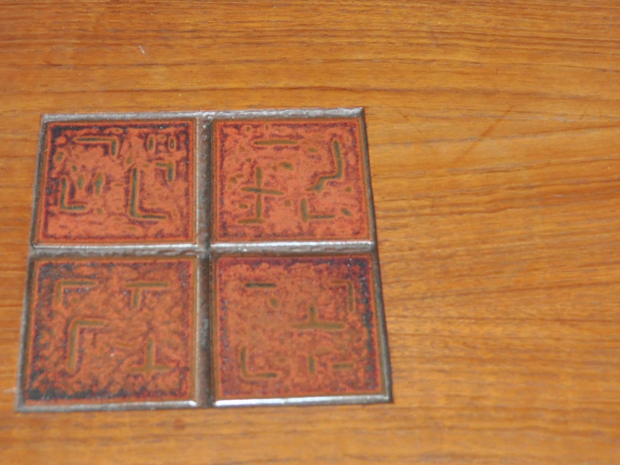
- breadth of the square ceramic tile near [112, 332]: 8.0 cm.
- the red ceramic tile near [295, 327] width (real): 7.6 cm.
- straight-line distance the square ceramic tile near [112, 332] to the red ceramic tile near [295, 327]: 8.7 cm.
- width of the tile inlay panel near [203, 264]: 16.9 cm.
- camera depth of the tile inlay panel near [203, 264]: 75.2 cm.
